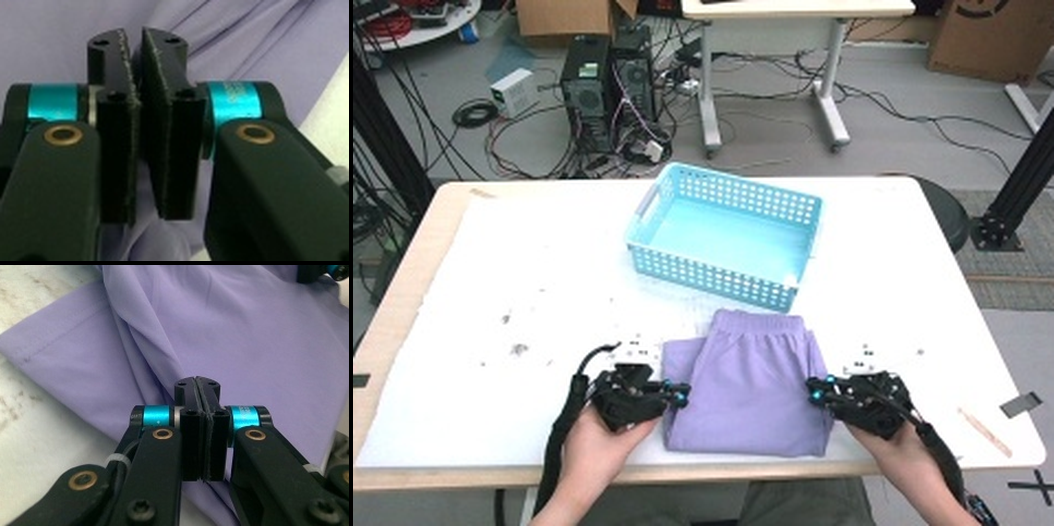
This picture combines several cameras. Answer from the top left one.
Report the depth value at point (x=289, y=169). roughly 0.072 metres
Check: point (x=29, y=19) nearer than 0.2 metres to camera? yes
